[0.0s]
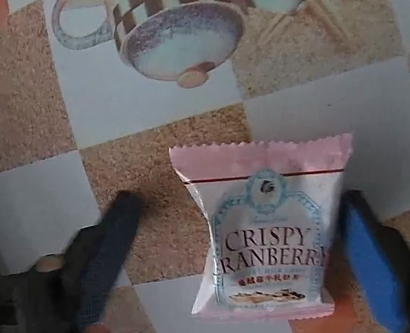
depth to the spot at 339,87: 9.8 cm
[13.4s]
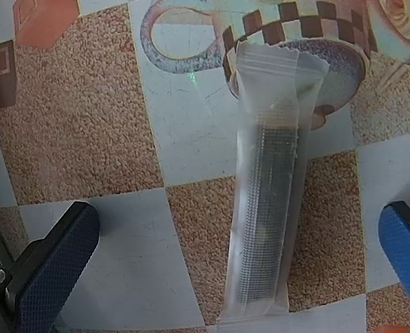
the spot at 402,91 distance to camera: 9.6 cm
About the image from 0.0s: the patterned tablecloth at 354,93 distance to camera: 9.8 cm
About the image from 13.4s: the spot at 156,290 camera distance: 12.4 cm
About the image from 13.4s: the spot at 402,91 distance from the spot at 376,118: 1.3 cm
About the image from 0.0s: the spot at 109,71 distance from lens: 10.5 cm
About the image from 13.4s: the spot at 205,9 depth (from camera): 9.7 cm
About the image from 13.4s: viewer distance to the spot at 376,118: 10.0 cm
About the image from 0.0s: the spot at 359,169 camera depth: 10.4 cm
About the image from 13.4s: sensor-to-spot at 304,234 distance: 11.2 cm
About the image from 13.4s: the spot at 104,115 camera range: 10.9 cm
